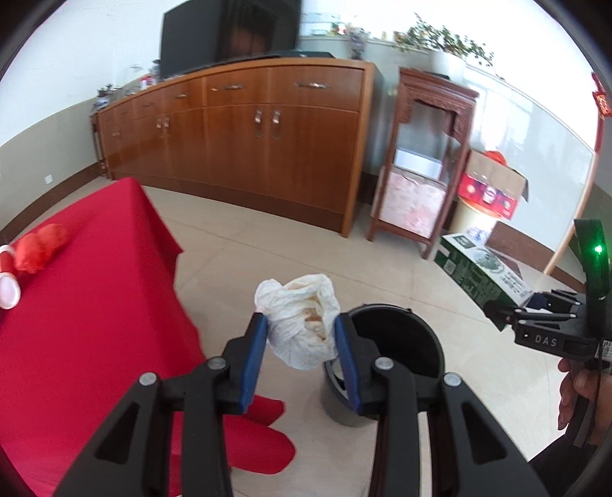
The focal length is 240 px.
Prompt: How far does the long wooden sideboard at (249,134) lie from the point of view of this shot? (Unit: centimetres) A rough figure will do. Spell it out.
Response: ninety-four centimetres

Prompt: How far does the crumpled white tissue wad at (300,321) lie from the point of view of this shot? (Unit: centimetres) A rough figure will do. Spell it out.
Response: twelve centimetres

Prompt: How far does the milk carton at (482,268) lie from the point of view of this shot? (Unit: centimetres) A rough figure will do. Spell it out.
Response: nineteen centimetres

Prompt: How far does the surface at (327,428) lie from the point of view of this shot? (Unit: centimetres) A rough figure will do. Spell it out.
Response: forty-six centimetres

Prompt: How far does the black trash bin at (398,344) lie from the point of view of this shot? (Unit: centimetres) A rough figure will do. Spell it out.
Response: forty-eight centimetres

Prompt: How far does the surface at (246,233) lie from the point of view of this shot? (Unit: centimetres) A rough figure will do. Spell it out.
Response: one hundred five centimetres

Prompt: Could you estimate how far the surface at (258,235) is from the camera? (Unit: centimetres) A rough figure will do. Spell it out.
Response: one hundred four centimetres

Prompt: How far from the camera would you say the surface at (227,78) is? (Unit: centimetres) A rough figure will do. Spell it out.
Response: seventy-nine centimetres

